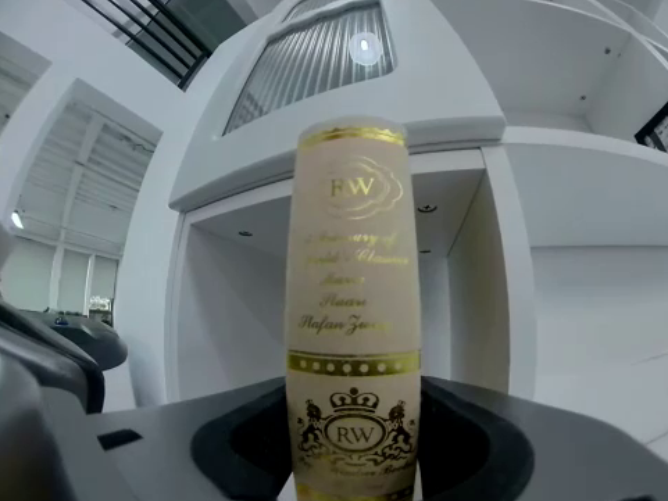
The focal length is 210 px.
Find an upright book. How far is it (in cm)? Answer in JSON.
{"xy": [353, 285], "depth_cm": 6.3}
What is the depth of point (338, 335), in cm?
6.1
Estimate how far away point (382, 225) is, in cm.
6.8
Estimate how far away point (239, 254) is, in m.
0.24
